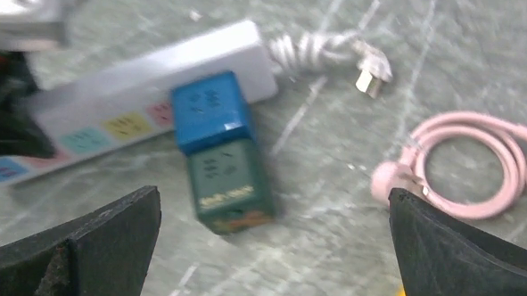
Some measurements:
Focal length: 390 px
- Looking from the camera, where would a wedge on the socket stop it from drifting sideways into the green cube seen at [228, 176], left or right?
- Right
- Turn this picture upside down. Is the blue cube seen at [210, 110] then on the right or left of the socket?
- Left
